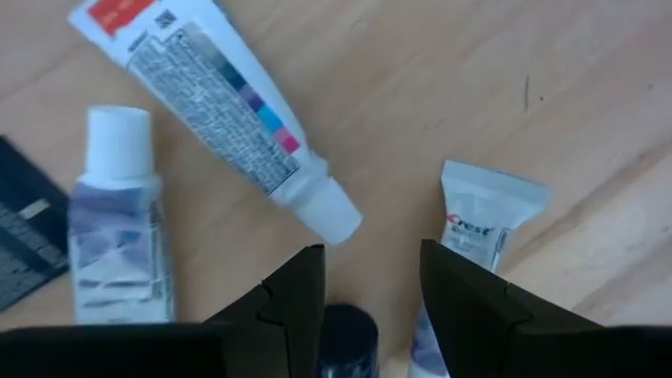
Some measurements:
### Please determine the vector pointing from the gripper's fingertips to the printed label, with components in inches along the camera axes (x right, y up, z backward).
(-1.8, 1.8, 0.5)

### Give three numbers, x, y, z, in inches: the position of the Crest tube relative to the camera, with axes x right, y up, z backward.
(2.1, -0.5, -5.0)

